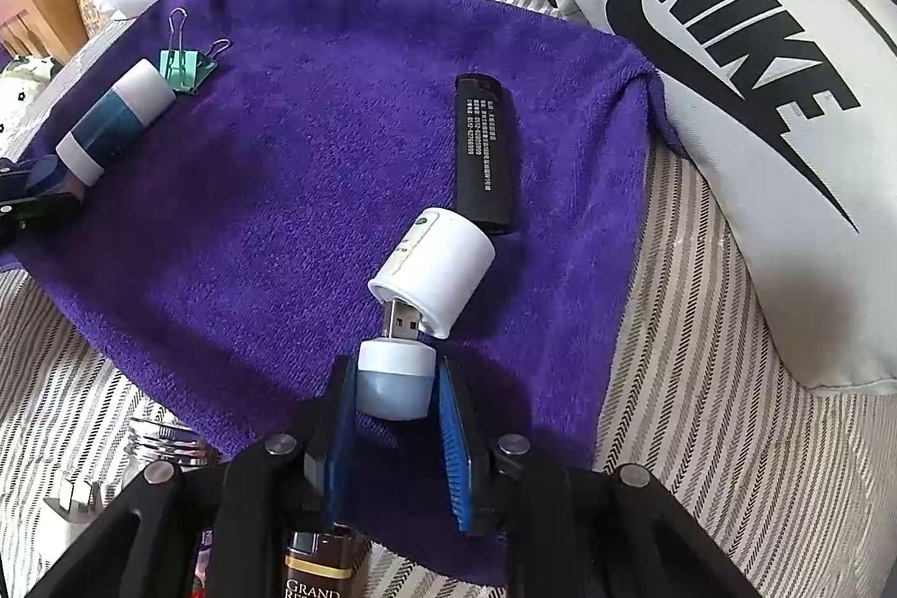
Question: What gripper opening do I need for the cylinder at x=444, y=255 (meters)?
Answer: Looks like 0.026 meters.

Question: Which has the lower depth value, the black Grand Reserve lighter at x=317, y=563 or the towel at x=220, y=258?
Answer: The black Grand Reserve lighter sits closer.

